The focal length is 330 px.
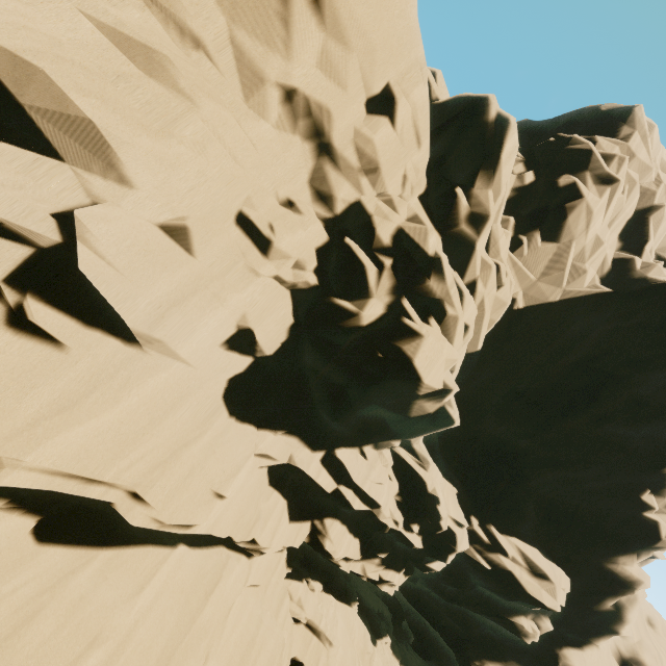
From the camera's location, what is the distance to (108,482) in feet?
21.7

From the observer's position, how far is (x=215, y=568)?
9.94 m

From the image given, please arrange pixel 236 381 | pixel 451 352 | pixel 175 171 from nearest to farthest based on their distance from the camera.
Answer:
pixel 175 171 → pixel 236 381 → pixel 451 352

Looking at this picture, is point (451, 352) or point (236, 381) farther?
point (451, 352)

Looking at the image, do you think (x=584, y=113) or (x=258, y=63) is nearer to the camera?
(x=258, y=63)

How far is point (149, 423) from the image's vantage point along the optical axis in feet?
24.1

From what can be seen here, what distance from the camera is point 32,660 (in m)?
5.93

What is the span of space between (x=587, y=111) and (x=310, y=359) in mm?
23187

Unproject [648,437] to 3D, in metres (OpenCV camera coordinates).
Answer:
(19.13, 6.34, 20.17)

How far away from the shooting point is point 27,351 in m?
5.71

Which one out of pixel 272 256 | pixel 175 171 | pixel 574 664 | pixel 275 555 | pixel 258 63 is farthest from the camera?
pixel 574 664

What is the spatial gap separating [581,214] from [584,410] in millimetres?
11445

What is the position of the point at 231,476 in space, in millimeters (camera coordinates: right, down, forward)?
(-2659, 3750, 8727)

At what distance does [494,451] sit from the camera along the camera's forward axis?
74.2 feet

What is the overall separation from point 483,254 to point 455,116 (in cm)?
536

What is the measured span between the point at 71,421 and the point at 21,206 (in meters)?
3.70

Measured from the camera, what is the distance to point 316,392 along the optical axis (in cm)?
1170

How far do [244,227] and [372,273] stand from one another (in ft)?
12.3

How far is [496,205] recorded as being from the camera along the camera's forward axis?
510 inches

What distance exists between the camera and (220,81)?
635cm

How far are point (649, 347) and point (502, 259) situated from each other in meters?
11.5

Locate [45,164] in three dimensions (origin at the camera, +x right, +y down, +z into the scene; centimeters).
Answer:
(-435, -254, 503)

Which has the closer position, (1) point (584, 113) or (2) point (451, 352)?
(2) point (451, 352)
